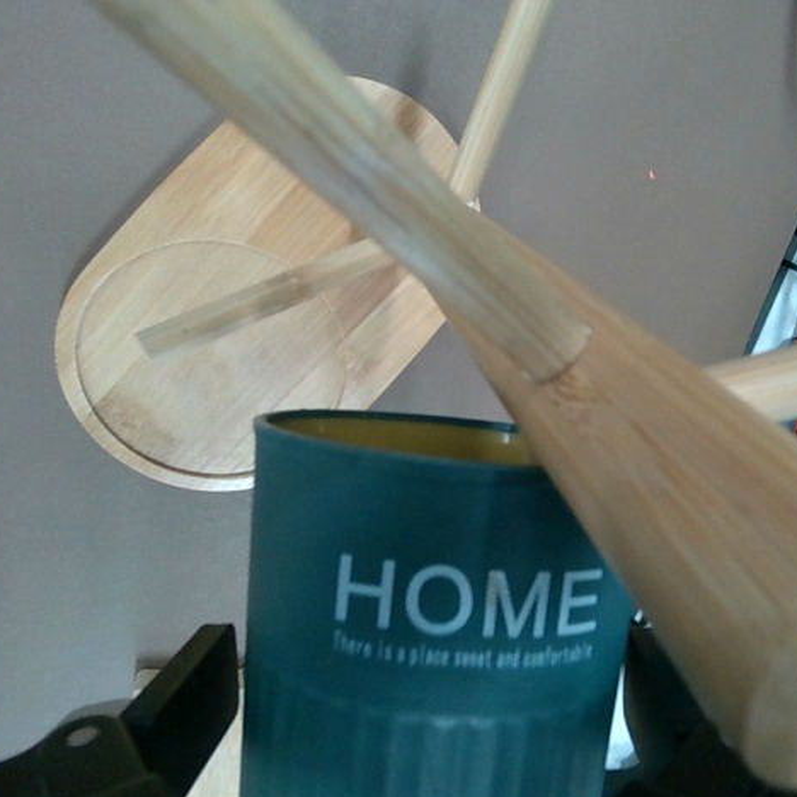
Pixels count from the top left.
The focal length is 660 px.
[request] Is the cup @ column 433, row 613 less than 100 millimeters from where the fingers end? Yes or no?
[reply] Yes.
